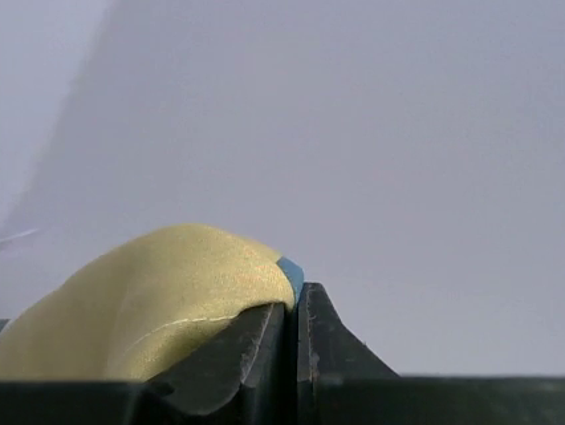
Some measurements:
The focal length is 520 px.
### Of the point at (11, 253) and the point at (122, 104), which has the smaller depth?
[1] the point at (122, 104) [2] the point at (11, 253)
1

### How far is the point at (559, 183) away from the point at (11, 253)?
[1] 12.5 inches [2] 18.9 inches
2

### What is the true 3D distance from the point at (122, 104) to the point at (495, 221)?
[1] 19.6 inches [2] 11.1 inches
2

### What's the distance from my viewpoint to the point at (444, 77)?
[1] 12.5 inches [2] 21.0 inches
1

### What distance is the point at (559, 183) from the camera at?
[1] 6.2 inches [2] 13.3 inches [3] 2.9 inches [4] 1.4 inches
2

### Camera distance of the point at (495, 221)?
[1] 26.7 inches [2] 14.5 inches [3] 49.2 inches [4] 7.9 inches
2

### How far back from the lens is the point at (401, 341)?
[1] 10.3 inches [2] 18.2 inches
2

